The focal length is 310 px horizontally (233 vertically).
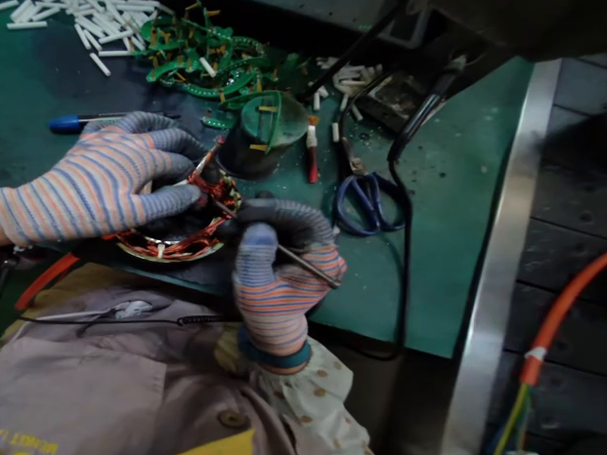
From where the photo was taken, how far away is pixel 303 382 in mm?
279

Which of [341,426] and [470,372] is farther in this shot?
[470,372]

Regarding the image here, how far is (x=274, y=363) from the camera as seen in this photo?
10.66 inches

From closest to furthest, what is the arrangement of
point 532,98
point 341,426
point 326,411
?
point 326,411
point 341,426
point 532,98

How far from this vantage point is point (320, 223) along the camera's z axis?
21.2 centimetres

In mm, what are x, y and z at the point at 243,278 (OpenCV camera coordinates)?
(-37, 45, 208)

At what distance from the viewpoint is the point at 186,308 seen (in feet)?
1.218

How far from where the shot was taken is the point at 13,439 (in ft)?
0.330

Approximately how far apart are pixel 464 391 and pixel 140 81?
1.818ft

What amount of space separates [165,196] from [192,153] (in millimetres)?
55

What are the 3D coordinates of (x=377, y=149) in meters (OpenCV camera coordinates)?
(0.073, -0.115, 0.431)

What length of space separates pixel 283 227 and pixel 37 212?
0.490 feet

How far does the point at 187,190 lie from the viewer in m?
0.202

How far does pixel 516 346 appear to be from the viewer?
0.466 metres

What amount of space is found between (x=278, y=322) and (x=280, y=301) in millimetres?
36

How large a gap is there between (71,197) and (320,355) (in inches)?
10.87

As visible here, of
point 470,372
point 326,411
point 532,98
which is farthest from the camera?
point 532,98

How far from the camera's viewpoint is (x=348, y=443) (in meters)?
0.311

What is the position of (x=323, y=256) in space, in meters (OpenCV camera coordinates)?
(0.011, 0.024, 0.216)

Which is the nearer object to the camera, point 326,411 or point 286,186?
point 326,411

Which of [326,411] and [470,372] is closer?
[326,411]

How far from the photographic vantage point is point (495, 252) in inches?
18.55

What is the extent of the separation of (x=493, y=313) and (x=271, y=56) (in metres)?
0.453
